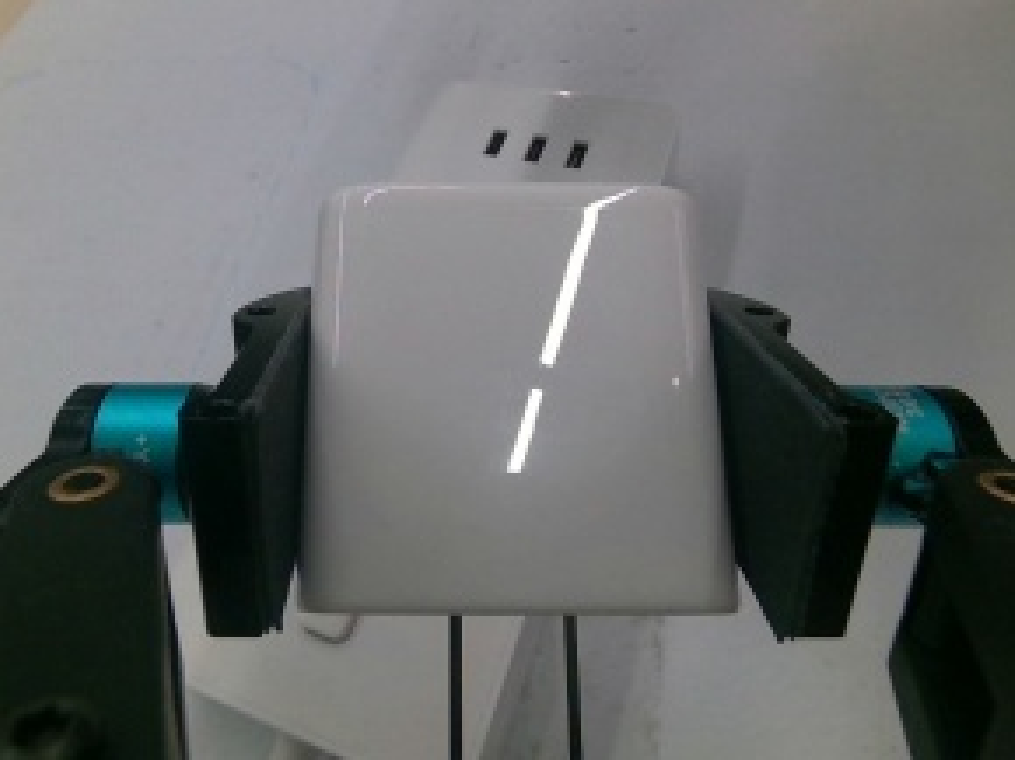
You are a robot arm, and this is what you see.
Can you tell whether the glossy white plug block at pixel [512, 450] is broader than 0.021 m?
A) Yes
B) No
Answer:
A) Yes
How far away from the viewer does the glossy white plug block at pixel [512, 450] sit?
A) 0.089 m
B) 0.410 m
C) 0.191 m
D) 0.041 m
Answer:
A) 0.089 m
